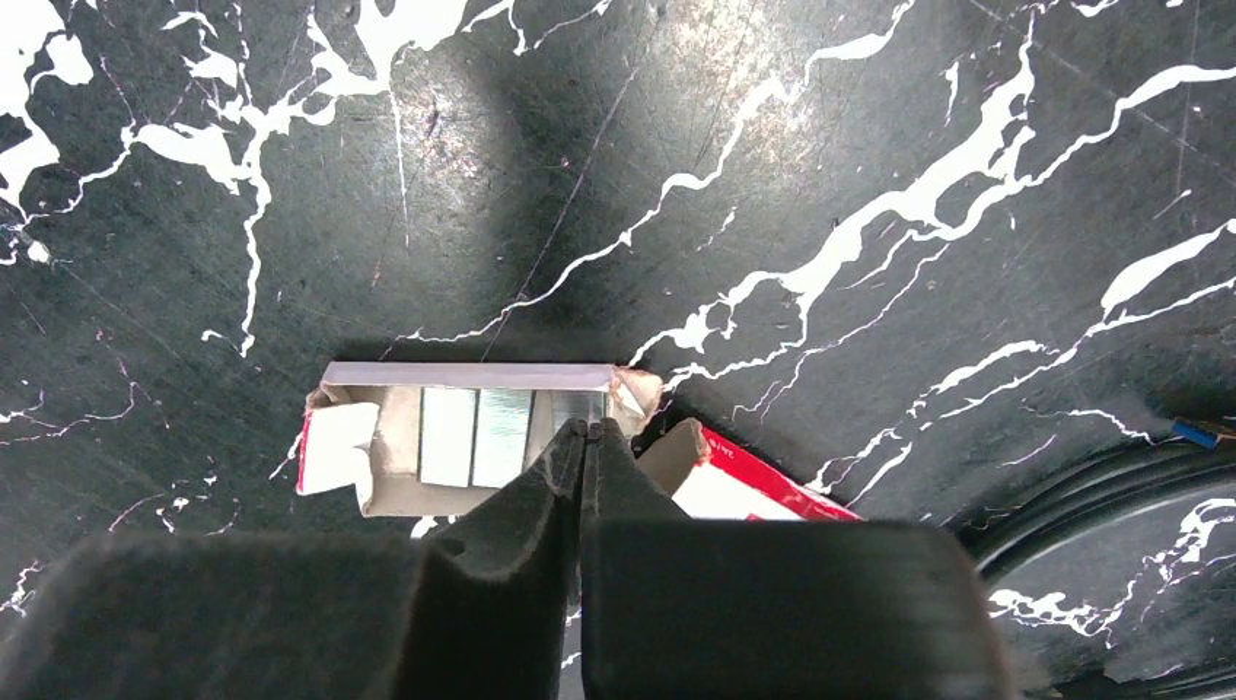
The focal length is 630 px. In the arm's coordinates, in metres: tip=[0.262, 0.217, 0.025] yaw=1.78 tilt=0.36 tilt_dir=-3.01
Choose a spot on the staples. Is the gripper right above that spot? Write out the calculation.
Staples: pixel (503, 435)
Going straight down, the gripper lands at: (585, 401)
Gap right in the picture: about -0.021 m
Gap up in the picture: about -0.006 m
Picture right, in the arm's axes = (cos(yaw), sin(yaw)) = (cos(1.78), sin(1.78)) = (-0.208, 0.978)
Picture up, in the arm's axes = (-sin(yaw), cos(yaw)) = (-0.978, -0.208)
Move = gap right * picture right + gap up * picture up = -0.021 * (-0.208, 0.978) + (-0.006) * (-0.978, -0.208) = (0.010, -0.019) m
New position = tip + move = (0.262, 0.217) + (0.010, -0.019) = (0.272, 0.198) m
Distance to move = sqrt(0.010^2 + (-0.019)^2) = 0.021 m
Lined up (within 0.02 m)? 0.021 >= 0.02, so no
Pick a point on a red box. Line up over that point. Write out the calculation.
Red box: pixel (758, 487)
Going straight down, the gripper lands at: (585, 401)
Gap right in the picture: about 0.043 m
Gap up in the picture: about -0.016 m
Picture right, in the arm's axes = (cos(yaw), sin(yaw)) = (cos(1.78), sin(1.78)) = (-0.208, 0.978)
Picture up, in the arm's axes = (-sin(yaw), cos(yaw)) = (-0.978, -0.208)
Move = gap right * picture right + gap up * picture up = 0.043 * (-0.208, 0.978) + (-0.016) * (-0.978, -0.208) = (0.007, 0.045) m
New position = tip + move = (0.262, 0.217) + (0.007, 0.045) = (0.269, 0.262) m
Distance to move = sqrt(0.007^2 + 0.045^2) = 0.046 m
Lined up before moving (within 0.02 m)? 0.046 >= 0.02, so no
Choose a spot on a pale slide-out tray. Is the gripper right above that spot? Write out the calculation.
Pale slide-out tray: pixel (347, 445)
Going straight down, the gripper lands at: (585, 401)
Gap right in the picture: about -0.057 m
Gap up in the picture: about -0.005 m
Picture right, in the arm's axes = (cos(yaw), sin(yaw)) = (cos(1.78), sin(1.78)) = (-0.208, 0.978)
Picture up, in the arm's axes = (-sin(yaw), cos(yaw)) = (-0.978, -0.208)
Move = gap right * picture right + gap up * picture up = -0.057 * (-0.208, 0.978) + (-0.005) * (-0.978, -0.208) = (0.017, -0.055) m
New position = tip + move = (0.262, 0.217) + (0.017, -0.055) = (0.279, 0.162) m
Distance to move = sqrt(0.017^2 + (-0.055)^2) = 0.058 m
Lined up (within 0.02 m)? 0.058 >= 0.02, so no
